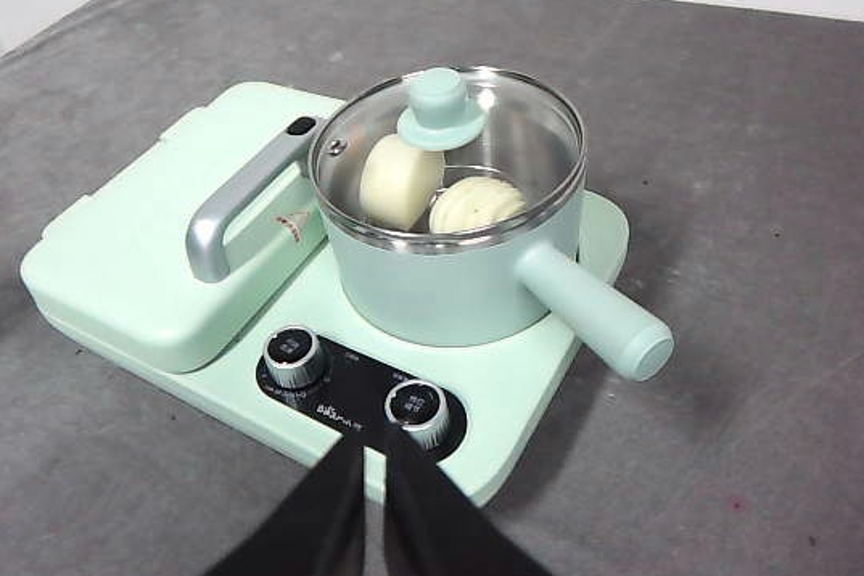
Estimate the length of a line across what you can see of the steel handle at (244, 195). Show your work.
Physical size ≈ 12.7 cm
Edge pixels: (192, 271), (299, 116)
Size in pixels = √((299 − 192)² + (271 − 116)²) = 188 px
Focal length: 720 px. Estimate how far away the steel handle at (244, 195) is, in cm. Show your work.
Depth = focal length × physical size / size in pixels = 720 × 12.7 / 188 = 48.6 cm
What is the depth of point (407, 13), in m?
0.83
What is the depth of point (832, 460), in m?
0.40
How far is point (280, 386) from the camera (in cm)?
41.9
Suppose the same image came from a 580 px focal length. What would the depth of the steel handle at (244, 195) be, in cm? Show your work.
Depth = focal length × physical size / size in pixels = 580 × 12.7 / 188 = 39.2 cm
